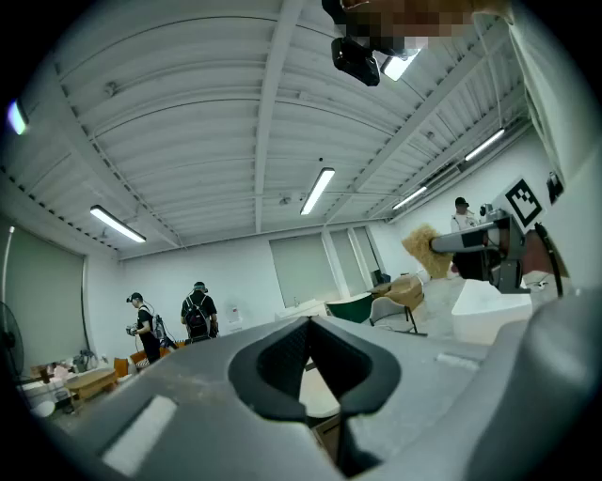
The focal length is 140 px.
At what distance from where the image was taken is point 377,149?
1.816m

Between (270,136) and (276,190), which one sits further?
(276,190)

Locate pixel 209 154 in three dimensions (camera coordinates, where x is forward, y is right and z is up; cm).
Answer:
(124.7, -106.2, 101.6)

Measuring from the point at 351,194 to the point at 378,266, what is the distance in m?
2.544

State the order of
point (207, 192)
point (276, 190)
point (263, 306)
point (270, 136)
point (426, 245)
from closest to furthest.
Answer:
point (426, 245) → point (270, 136) → point (207, 192) → point (276, 190) → point (263, 306)

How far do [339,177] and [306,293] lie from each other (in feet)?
8.633

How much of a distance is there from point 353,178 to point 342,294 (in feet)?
9.030

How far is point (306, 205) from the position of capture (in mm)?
2417

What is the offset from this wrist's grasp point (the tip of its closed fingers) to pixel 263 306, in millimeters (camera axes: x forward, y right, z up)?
(2776, -894, -1294)

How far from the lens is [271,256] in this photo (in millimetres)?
3318

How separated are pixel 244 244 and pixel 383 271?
399.8 centimetres

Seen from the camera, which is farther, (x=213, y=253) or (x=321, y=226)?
(x=321, y=226)

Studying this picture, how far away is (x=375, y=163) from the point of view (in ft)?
6.675

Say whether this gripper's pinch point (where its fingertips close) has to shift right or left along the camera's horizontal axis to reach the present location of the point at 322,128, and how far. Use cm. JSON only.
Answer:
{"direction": "right", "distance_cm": 19.4}

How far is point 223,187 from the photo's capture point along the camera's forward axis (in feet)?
5.931

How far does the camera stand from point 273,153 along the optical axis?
1539 mm

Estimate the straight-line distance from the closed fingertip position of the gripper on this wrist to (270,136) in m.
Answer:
1.769

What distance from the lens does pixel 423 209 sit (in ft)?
11.202

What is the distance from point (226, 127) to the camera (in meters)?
1.039

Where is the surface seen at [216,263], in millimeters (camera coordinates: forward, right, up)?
(2848, -1950, -409)

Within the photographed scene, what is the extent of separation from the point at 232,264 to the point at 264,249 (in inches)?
32.11

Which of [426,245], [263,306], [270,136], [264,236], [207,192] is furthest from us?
[264,236]

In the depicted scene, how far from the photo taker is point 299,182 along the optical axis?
7.290 ft

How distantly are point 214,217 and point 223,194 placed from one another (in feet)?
2.289

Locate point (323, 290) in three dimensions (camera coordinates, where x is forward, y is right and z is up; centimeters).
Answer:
(345.4, 46.7, -115.1)

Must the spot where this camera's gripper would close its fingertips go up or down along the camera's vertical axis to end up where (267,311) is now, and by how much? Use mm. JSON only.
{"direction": "down", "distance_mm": 1399}

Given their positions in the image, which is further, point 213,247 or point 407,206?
point 407,206
